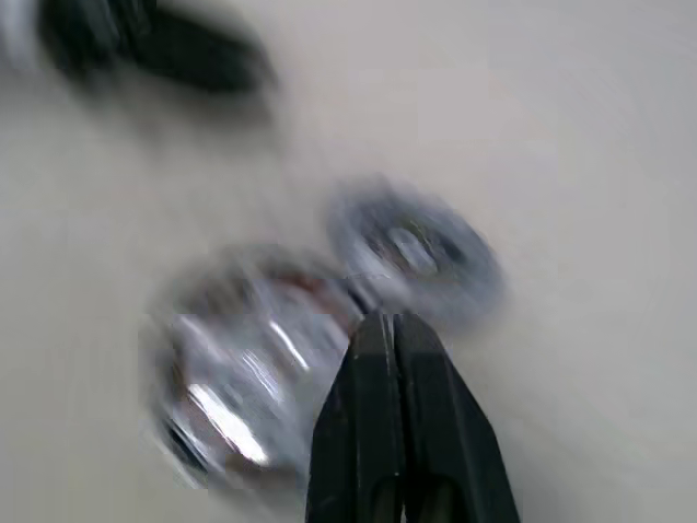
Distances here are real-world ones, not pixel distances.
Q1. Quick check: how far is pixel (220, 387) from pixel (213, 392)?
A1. 0.2 cm

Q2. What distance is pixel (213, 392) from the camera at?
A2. 13.0 cm

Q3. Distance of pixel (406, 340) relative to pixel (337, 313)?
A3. 6.9 cm

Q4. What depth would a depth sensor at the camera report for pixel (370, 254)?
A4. 18.8 cm

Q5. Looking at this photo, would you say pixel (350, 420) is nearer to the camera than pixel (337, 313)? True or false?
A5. True

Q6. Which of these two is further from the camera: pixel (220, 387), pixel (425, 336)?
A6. Pixel (220, 387)

